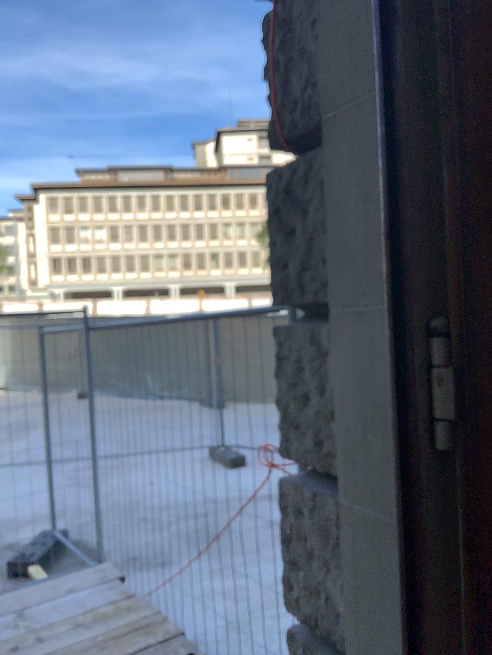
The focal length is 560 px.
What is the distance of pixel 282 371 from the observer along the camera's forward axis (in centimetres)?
183

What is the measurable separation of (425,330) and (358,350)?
410 millimetres

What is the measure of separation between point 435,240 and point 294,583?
126 centimetres

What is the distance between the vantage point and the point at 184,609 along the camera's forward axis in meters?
3.60

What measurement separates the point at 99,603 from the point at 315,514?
2217 millimetres

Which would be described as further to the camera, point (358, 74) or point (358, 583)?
point (358, 583)

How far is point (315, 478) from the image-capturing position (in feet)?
5.52

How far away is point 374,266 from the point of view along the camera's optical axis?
1.33 metres

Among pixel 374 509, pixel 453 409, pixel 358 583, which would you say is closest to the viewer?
pixel 453 409

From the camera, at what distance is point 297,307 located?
1.72 meters

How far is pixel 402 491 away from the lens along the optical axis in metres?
1.01

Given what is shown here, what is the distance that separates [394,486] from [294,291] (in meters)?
0.82

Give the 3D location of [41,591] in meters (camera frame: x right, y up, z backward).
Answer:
(-1.27, -1.68, -3.45)

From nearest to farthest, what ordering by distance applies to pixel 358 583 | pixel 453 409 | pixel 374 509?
pixel 453 409
pixel 374 509
pixel 358 583

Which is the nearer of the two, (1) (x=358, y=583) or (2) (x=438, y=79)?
(2) (x=438, y=79)

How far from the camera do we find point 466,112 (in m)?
0.91

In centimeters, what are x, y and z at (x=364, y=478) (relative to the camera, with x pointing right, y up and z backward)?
(30, -40, -141)

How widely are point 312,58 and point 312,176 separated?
12.7 inches

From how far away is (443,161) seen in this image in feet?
3.19

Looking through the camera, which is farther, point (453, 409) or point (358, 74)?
point (358, 74)

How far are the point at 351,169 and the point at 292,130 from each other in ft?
1.28

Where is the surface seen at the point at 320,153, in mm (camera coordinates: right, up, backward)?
(203, 450, -1496)

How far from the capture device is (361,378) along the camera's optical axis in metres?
1.40
